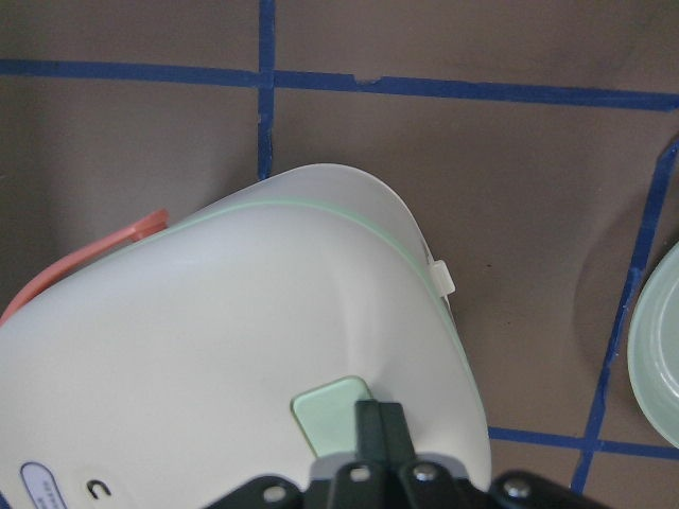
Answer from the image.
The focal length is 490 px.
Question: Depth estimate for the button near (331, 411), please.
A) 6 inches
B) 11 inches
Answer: A

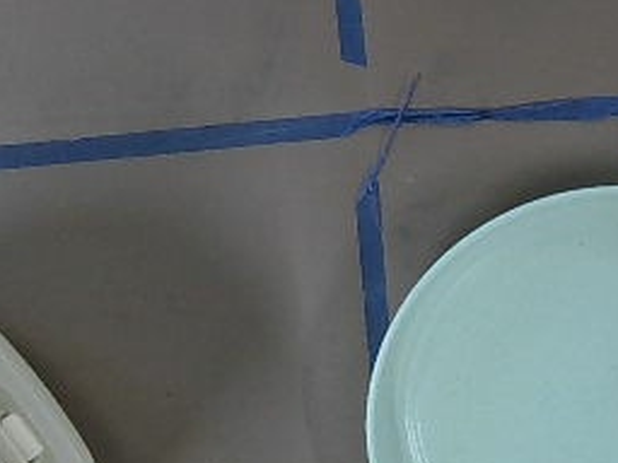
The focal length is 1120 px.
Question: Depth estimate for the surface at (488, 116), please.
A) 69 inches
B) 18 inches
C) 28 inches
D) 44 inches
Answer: B

